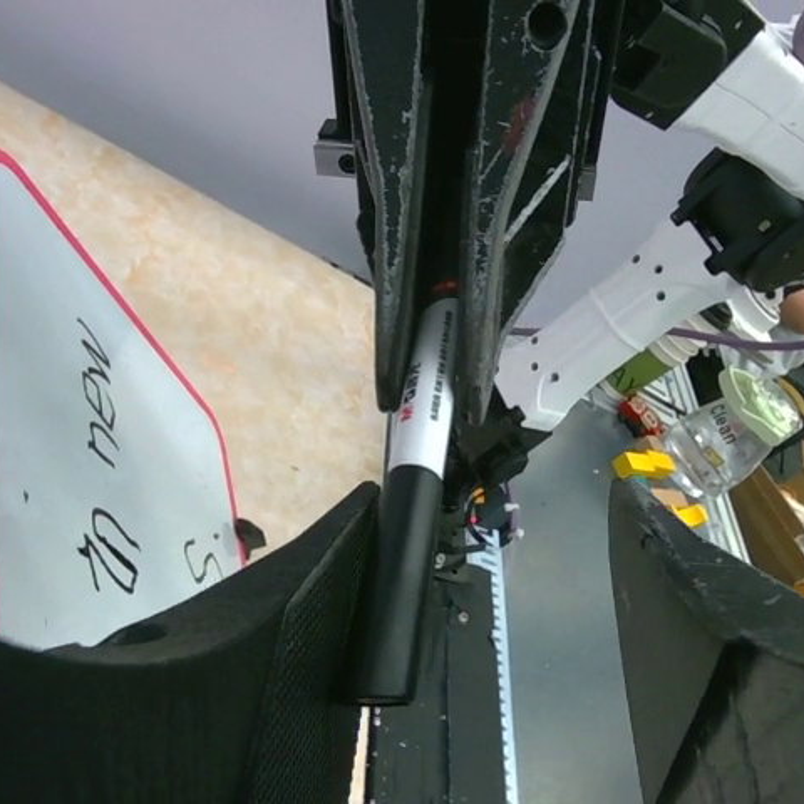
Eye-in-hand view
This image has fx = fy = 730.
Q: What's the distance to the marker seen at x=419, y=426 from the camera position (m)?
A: The depth is 0.137 m.
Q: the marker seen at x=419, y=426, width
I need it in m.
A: My estimate is 0.010 m.
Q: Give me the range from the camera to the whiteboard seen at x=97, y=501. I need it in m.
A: Roughly 0.297 m from the viewpoint.
